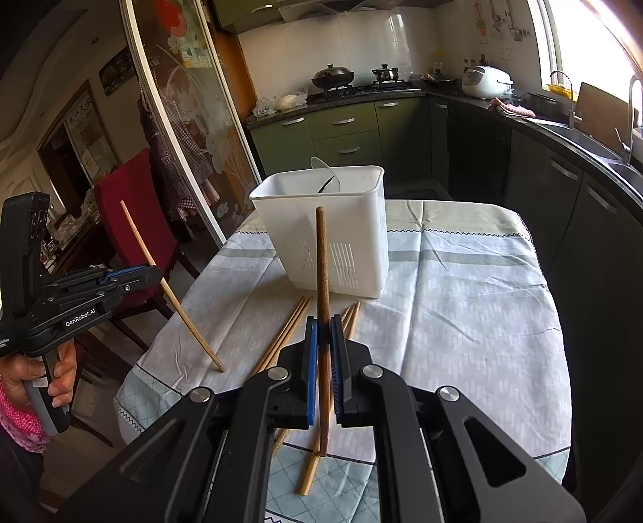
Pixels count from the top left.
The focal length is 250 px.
Operator: Work out how far the surface at (194, 322) is from the camera's viewpoint. (in cm) Return JSON.
Robot: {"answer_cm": 36.2}
Operator: How far back from the lens is the surface at (483, 161) (cm)? Return JSON.
Robot: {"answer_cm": 94.0}
Operator: Work out how far the surface at (441, 282) is from the camera's viewpoint. (in cm) Return JSON.
Robot: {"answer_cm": 30.4}
Operator: Checking: how far is the surface at (452, 244) from my camera right now (cm)? Return JSON.
Robot: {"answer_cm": 34.8}
Operator: The surface at (199, 313) vs the surface at (287, 107), which is nearer the lens? Return JSON.
Robot: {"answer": "surface at (199, 313)"}
Operator: Not the pixel distance, the real one: how far is the surface at (526, 192) from the surface at (452, 244) (cm)? Return JSON.
Robot: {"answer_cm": 74.0}
Operator: what is distance of the surface at (526, 192) to the camera
(in cm) Return JSON.
Robot: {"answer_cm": 68.7}
Operator: Find the distance between the surface at (483, 161) and the surface at (194, 322). (in cm) Return JSON.
Robot: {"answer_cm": 131.0}
